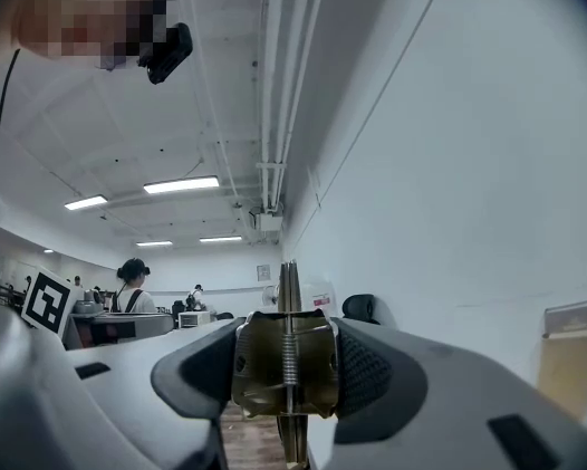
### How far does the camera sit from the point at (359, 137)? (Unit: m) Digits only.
1.00

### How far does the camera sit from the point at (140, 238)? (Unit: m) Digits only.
4.86

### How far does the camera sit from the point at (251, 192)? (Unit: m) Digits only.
3.78

